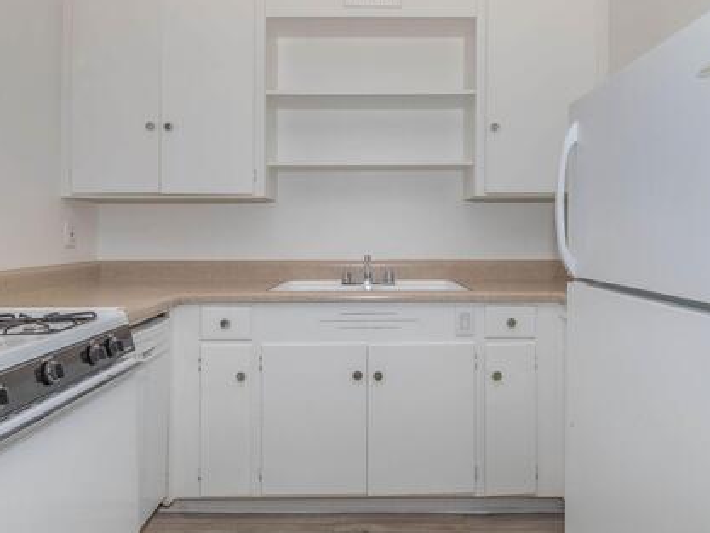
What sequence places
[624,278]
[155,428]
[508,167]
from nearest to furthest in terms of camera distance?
[624,278] → [155,428] → [508,167]

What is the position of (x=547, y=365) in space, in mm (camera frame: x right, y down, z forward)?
(729, 373, 2258)

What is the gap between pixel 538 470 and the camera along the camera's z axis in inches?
88.9

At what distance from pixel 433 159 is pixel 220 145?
38.4 inches

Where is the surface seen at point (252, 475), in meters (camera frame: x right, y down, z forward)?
(-0.38, 0.79, 2.25)

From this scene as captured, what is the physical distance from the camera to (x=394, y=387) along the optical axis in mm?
2246

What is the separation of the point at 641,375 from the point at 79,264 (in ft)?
7.61

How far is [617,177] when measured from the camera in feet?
3.85

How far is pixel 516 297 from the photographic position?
224 cm

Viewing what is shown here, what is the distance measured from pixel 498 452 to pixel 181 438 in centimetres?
119

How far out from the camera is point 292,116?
278cm

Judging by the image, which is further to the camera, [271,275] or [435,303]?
[271,275]

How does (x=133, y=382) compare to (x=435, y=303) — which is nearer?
(x=133, y=382)

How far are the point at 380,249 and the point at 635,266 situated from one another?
5.76 ft

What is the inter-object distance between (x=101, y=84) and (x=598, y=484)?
2320 millimetres

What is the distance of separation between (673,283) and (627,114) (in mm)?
356

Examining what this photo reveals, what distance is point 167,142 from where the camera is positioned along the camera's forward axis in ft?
8.11

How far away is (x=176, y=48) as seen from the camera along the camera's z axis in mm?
2454

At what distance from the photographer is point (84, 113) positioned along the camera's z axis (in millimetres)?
2471

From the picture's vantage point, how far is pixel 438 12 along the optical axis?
8.18 feet

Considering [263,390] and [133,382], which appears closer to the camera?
[133,382]

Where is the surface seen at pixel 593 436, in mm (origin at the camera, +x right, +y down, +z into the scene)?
(512, 365, 1281)

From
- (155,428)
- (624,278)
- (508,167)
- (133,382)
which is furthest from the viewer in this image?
(508,167)
